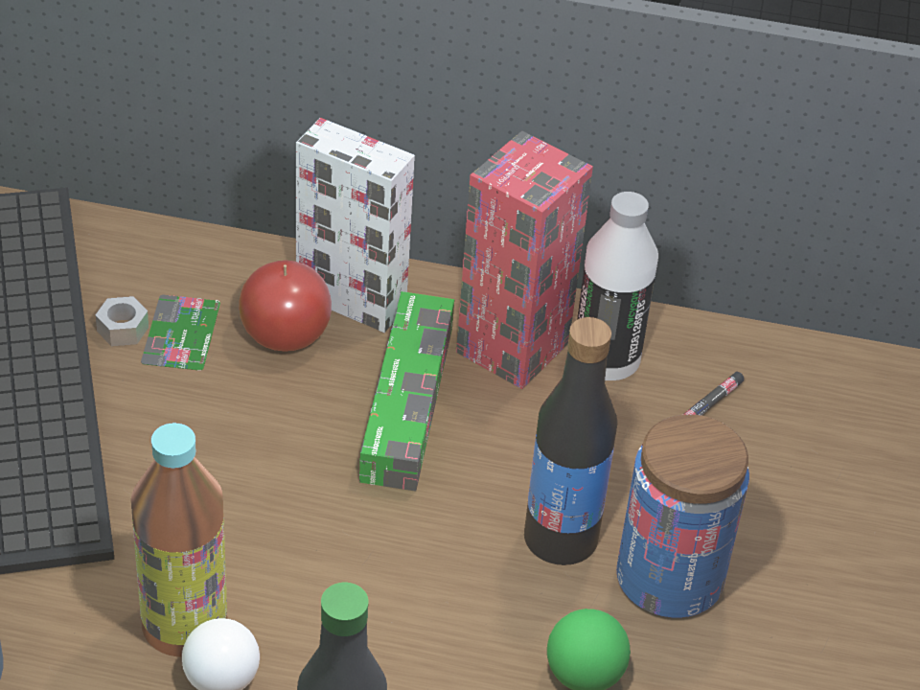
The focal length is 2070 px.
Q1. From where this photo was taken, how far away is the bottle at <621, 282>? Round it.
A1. The depth is 1.7 meters.

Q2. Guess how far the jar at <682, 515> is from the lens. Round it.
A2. The jar at <682, 515> sits about 1.5 meters away.

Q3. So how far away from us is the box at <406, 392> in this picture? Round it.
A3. Roughly 1.7 meters from the viewpoint.

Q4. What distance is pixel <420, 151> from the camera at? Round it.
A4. Close to 2.2 meters.

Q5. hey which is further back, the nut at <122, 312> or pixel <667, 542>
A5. the nut at <122, 312>

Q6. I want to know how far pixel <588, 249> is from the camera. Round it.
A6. Looks like 1.7 meters.

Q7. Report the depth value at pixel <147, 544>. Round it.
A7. It's about 1.5 meters away.

